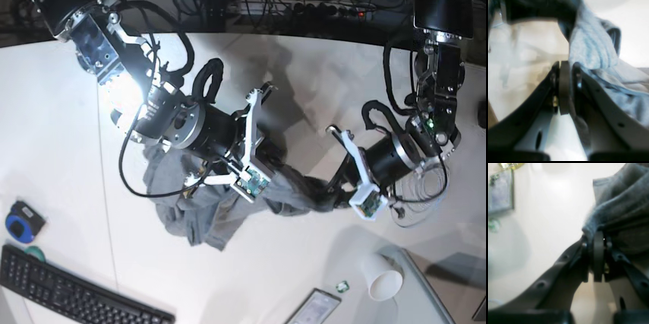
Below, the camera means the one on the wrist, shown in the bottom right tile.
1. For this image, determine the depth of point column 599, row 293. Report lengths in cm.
About 22.6 cm from the camera.
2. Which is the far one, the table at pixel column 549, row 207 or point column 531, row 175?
Point column 531, row 175 lies farther out.
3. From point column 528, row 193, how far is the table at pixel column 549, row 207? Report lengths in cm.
Roughly 9.1 cm.
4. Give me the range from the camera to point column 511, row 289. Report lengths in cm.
The camera is 30.0 cm from point column 511, row 289.
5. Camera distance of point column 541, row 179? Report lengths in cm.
About 37.3 cm.
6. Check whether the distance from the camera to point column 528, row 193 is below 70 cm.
yes
